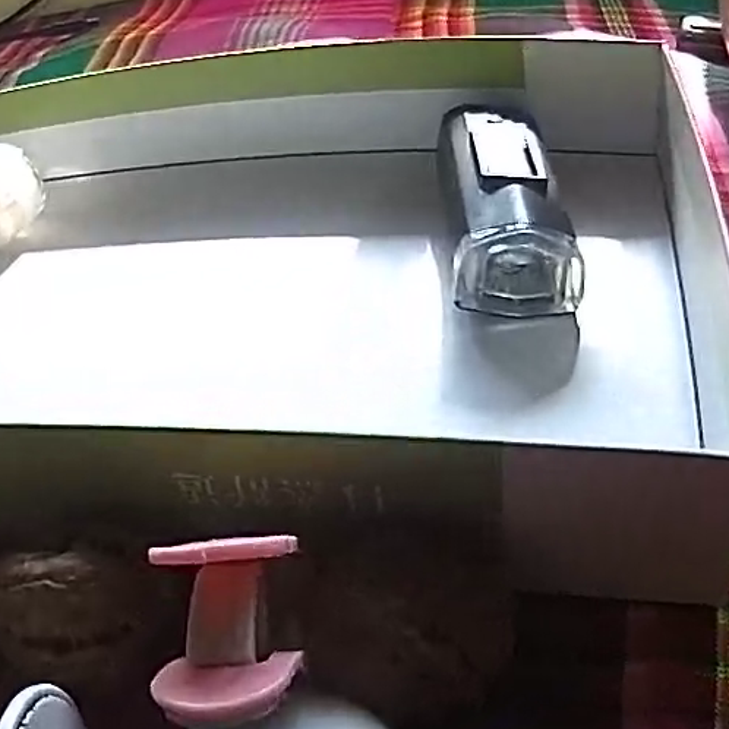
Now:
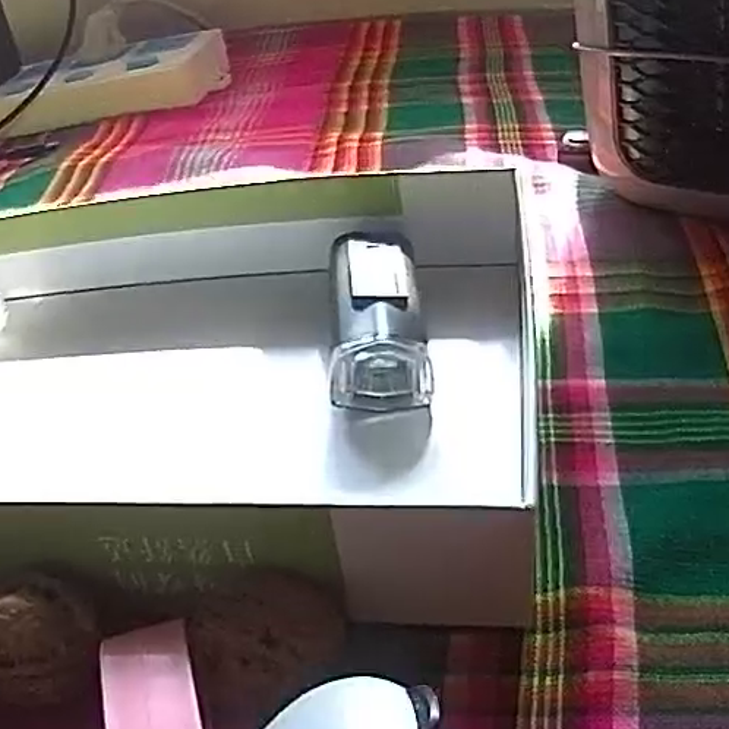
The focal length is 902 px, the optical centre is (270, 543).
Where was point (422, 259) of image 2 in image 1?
[549, 141]
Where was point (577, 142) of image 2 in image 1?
[701, 29]
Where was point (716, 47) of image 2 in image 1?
out of view
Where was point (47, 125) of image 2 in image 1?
[87, 1]
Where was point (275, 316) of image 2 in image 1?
[373, 201]
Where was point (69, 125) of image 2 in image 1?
[111, 0]
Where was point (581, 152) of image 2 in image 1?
[708, 40]
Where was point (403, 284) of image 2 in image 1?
[538, 165]
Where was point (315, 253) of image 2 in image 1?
[419, 130]
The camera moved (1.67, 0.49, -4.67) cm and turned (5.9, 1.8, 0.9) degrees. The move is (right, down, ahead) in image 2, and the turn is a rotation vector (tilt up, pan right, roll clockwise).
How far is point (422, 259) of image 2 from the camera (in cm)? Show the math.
Same point in image 1: (549, 141)
Lens distortion: too large to triangulate
Depth by eye ≈ 27.8 cm
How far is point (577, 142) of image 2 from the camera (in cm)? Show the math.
Same point in image 1: (701, 29)
Lens distortion: too large to triangulate
Depth by eye ≈ 32.3 cm
